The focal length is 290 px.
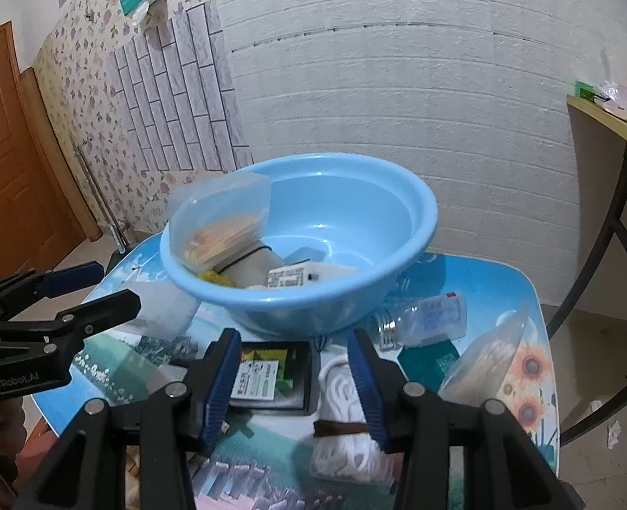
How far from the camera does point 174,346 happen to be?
25.1 centimetres

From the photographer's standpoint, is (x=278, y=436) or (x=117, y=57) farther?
(x=117, y=57)

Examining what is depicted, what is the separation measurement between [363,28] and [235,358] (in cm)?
69.6

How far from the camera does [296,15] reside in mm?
513

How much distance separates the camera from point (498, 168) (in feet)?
1.886

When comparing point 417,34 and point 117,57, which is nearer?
point 417,34

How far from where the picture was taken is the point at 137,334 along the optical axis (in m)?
0.264

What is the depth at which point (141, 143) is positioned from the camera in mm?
988

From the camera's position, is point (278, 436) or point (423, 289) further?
point (423, 289)

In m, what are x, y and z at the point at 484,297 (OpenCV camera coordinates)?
(0.179, 0.043, 0.256)

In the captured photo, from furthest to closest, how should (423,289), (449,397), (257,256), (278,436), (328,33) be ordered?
(328,33), (423,289), (257,256), (278,436), (449,397)

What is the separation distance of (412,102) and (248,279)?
583 mm

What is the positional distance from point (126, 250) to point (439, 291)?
1.494 metres

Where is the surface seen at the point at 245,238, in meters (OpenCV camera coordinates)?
(-0.056, -0.014, 0.231)

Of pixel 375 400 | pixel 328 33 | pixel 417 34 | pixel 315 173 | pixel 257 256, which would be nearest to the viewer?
pixel 375 400

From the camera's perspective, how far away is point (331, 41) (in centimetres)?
53.8

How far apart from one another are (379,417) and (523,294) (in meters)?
0.273

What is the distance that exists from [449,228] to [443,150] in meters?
0.231

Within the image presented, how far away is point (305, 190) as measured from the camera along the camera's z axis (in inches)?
14.06

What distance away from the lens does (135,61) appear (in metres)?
0.718

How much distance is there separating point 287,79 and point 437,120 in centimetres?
39.2

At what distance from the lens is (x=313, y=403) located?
196 mm

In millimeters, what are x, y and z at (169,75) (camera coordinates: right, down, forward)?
(-476, -613, 734)
